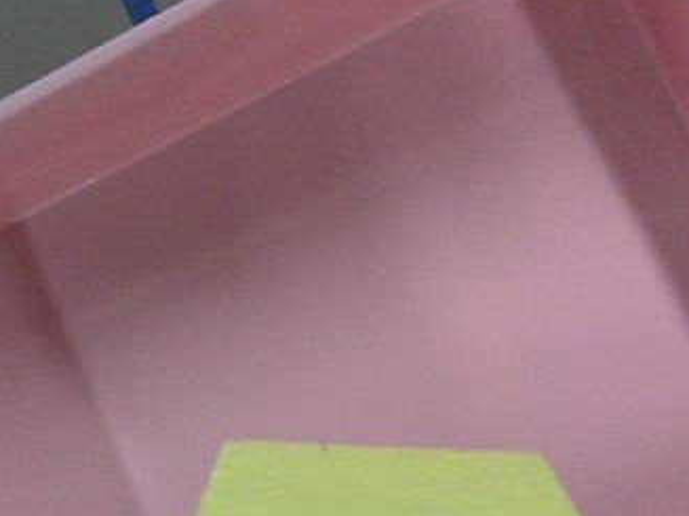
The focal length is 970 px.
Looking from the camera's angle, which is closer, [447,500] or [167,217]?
[447,500]

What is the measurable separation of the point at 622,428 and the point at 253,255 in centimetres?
12.5

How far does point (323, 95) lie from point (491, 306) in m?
0.084

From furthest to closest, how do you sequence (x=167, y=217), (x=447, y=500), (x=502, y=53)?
(x=167, y=217), (x=502, y=53), (x=447, y=500)

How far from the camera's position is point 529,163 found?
297mm

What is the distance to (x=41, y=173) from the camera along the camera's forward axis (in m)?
0.283

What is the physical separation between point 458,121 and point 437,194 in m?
0.024

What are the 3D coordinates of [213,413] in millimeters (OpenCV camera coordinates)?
(-43, 51, 322)

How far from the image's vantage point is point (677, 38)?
10.45 inches

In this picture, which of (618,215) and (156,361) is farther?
(156,361)

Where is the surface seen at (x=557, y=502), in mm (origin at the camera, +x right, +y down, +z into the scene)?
(30, 34, 143)

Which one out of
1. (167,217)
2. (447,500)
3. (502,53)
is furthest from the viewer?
(167,217)

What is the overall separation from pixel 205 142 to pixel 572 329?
129 millimetres

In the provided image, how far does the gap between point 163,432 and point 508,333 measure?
11.8 centimetres

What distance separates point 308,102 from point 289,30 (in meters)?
0.056

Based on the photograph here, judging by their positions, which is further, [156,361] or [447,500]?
[156,361]

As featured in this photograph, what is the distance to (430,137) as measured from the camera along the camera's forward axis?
11.83 inches

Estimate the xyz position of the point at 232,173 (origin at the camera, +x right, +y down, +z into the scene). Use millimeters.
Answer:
(-36, -27, 312)

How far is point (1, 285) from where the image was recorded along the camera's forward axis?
330mm

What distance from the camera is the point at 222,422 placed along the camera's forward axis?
0.322 meters

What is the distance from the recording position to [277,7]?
22.9 centimetres

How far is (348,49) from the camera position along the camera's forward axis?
29.8cm

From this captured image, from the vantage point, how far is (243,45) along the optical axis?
248 millimetres
